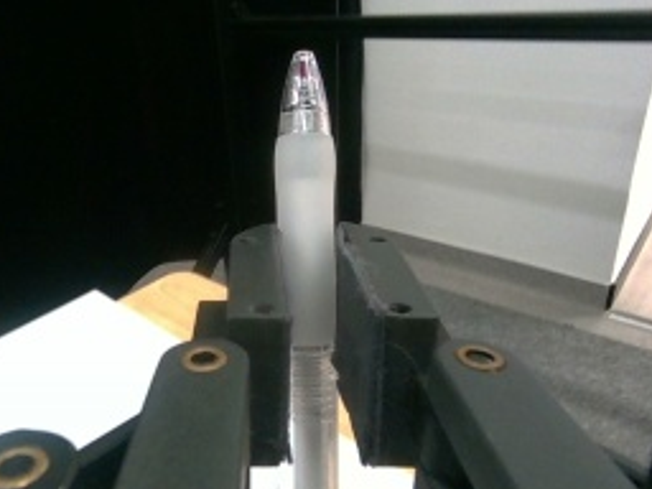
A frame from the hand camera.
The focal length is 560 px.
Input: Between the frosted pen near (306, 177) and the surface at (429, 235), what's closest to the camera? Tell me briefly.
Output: The frosted pen near (306, 177), it seems.
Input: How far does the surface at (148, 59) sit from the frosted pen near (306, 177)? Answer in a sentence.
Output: They're about 119.3 cm apart.
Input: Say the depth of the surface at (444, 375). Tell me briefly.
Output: 6.9 cm.
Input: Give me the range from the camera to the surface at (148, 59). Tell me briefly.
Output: Somewhere near 115.6 cm.
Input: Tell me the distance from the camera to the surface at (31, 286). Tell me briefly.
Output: Estimated at 102.6 cm.
